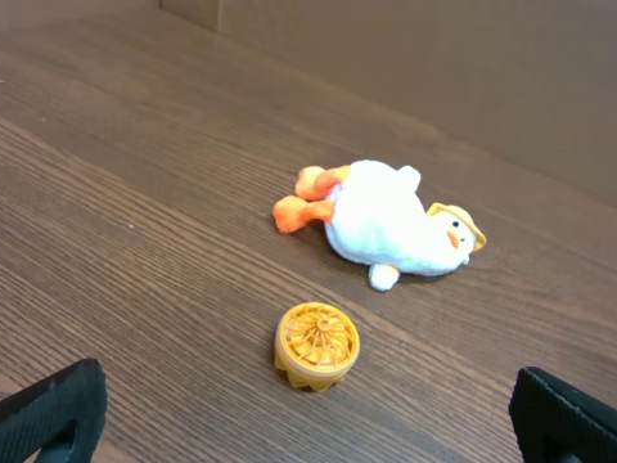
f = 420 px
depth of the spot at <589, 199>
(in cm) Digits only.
54.1

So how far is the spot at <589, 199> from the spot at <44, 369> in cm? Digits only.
61.3

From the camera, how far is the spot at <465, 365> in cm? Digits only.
29.4

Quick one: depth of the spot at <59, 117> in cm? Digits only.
39.3

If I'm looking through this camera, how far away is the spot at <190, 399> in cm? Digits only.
23.1

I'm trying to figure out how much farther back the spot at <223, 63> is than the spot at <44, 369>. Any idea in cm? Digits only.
35.2

